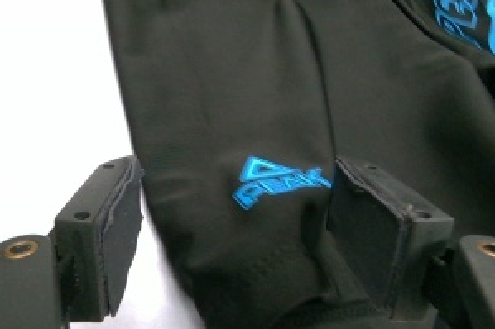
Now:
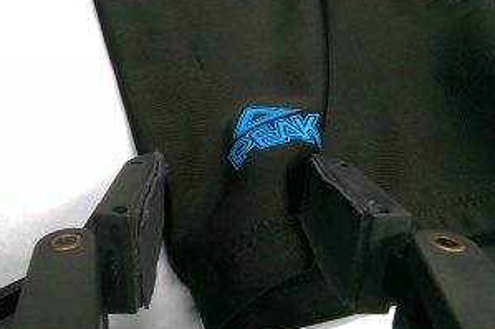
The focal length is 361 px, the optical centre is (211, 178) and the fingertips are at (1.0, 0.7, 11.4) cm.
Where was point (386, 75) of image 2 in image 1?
[379, 130]
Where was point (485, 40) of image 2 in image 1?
[470, 101]
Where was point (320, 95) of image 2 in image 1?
[317, 147]
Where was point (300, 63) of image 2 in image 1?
[299, 118]
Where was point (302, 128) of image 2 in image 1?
[306, 180]
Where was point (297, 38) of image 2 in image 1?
[296, 97]
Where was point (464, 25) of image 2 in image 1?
[448, 90]
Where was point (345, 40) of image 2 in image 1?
[341, 97]
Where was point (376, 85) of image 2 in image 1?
[370, 139]
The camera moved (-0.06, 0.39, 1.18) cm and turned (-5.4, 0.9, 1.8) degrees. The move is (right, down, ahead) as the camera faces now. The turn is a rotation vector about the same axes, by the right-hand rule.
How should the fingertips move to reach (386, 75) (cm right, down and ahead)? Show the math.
Same point in image 1: (379, 130)
Lens distortion: small
With the camera's turn undone = (379, 130) rotated by (5.4, -0.9, -1.8) degrees = (373, 90)
Parallax in y = 90 − 75 = 15 px
Pixels from centre = 90 − 178 = -88 px
Depth = (focal length × move down − pixels from centre × move ahead) / parallax = (361 × 0.39 − (-88) × 1.18) / 15 = (140.79 − (-103.84)) / 15 = 244.63 / 15 = 16.3 cm
Right of the camera = (x − centre x) × depth / focal length = (386 − 211) × 16.3 / 361 = 7.9 cm
Down from the camera = (y − centre y) × depth / focal length = (75 − 178) × 16.3 / 361 = -4.7 cm
Offset = (right, down, depth) − fingertips = (7.9, -4.7, 16.3) − (1.0, 0.7, 11.4) = (6.9, -5.4, 4.9) cm
Between the fingers? no
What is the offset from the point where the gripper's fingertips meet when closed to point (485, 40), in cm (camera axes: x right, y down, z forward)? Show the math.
Same point in image 1: (470, 101)
Lens distortion: small
With the camera's turn undone = (470, 101) rotated by (5.4, -0.9, -1.8) degrees = (465, 57)
Parallax in x = 465 − 485 = -20 px
Pixels from centre = 465 − 211 = 254 px
Depth = (focal length × move right − pixels from centre × move ahead) / parallax = (361 × (-0.06) − 254 × 1.18) / (-20) = (-21.66 − 299.72) / (-20) = -321.38 / (-20) = 16.1 cm
Right of the camera ≈ 12.4 cm
Down from the camera ≈ -6.3 cm
Offset = (right, down, depth) − fingertips = (12.4, -6.3, 16.1) − (1.0, 0.7, 11.4) = (11.4, -7.0, 4.7) cm
Between the fingers? no
